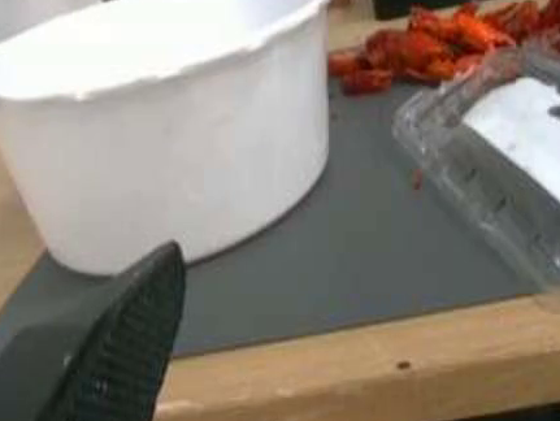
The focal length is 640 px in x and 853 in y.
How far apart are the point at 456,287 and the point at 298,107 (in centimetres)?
13.3

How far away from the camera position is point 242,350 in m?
0.30

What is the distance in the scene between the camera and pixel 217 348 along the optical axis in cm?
30.8

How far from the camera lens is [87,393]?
3.57 inches

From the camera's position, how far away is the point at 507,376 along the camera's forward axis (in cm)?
25.4

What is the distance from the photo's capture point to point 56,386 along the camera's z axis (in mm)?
87

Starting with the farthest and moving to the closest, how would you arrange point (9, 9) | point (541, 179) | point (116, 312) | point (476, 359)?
point (9, 9), point (541, 179), point (476, 359), point (116, 312)

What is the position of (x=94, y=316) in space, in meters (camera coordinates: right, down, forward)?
(-0.026, 0.012, 0.099)

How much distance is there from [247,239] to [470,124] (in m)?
0.14

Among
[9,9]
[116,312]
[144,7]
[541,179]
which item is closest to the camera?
[116,312]

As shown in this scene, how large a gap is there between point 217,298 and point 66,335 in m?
0.25

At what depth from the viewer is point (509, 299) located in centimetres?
27.7

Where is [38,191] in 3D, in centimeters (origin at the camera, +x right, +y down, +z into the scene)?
(-13.0, -0.8, 37.4)

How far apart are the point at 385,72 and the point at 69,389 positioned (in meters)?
0.47

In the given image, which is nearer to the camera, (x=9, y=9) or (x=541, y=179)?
(x=541, y=179)

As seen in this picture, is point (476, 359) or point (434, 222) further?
point (434, 222)

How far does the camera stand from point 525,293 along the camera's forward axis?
277 mm

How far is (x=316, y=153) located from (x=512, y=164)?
5.18 inches

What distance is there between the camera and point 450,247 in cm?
32.1

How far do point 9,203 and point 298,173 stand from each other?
0.25 metres

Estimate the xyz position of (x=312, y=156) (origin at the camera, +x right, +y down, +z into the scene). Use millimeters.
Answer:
(22, -26, 402)

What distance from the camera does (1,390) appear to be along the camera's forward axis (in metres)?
0.09

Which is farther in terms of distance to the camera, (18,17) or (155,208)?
(18,17)
